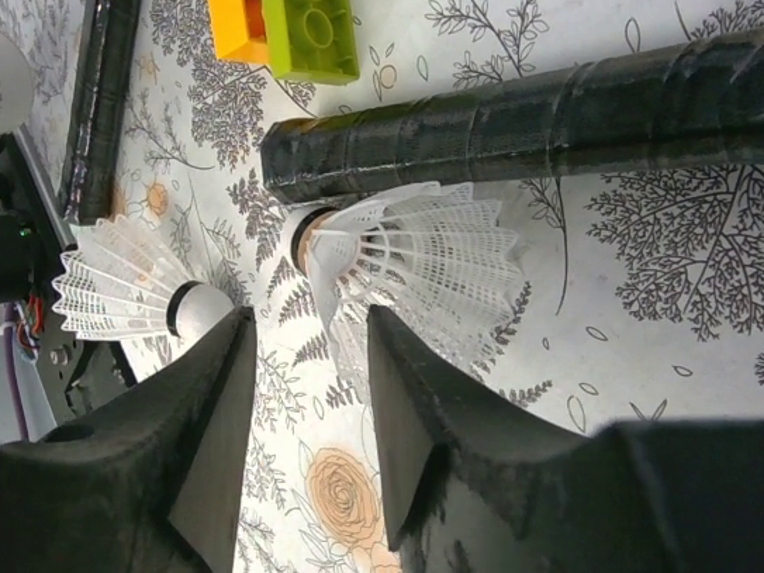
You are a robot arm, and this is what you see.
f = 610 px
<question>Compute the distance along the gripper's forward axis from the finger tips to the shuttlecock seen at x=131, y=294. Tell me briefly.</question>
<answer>Still 9.0 centimetres.</answer>
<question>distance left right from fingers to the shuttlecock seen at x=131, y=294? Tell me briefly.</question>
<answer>8.9 centimetres to the left to line up with the shuttlecock seen at x=131, y=294.</answer>
